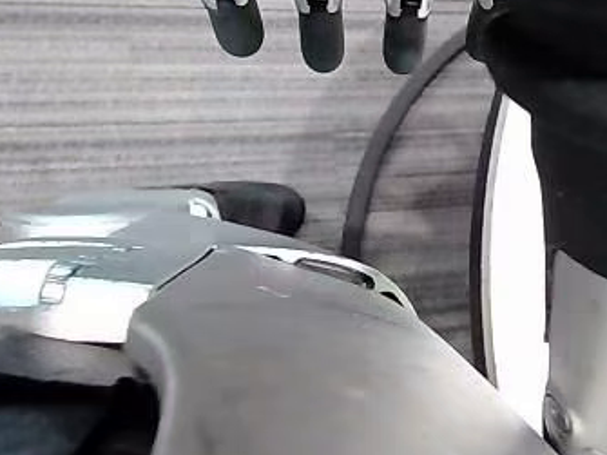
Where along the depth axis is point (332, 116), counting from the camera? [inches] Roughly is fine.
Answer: 24 inches.
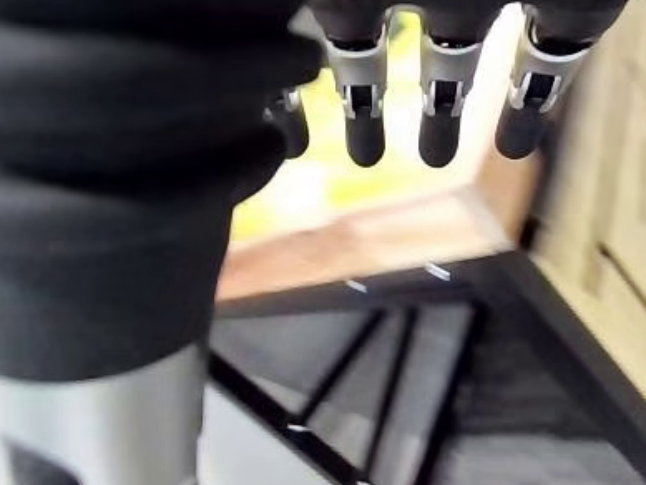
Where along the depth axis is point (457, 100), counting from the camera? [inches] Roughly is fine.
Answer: 6 inches.
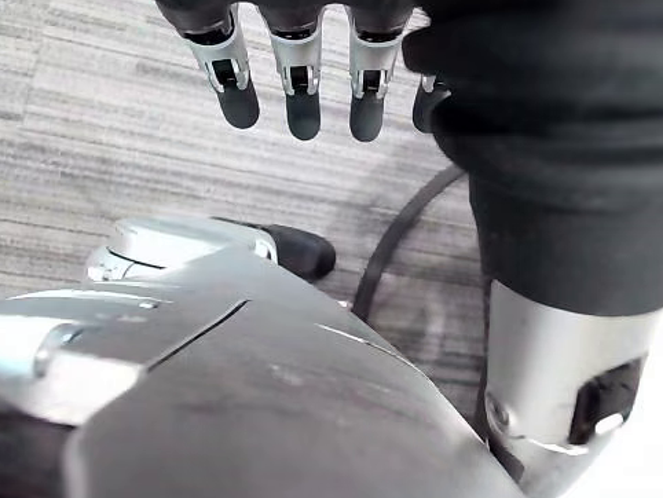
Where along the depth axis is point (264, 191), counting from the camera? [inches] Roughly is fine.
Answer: 23 inches.
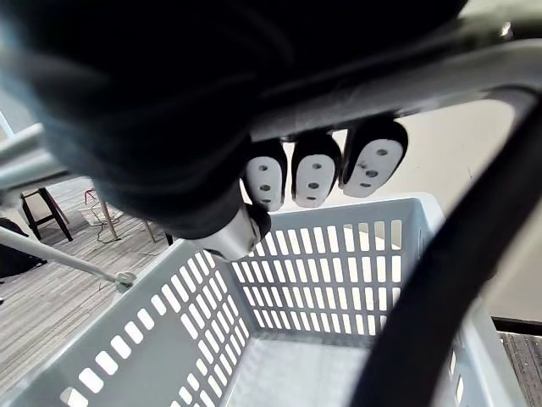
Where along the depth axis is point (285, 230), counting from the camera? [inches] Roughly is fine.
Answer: 12 inches.
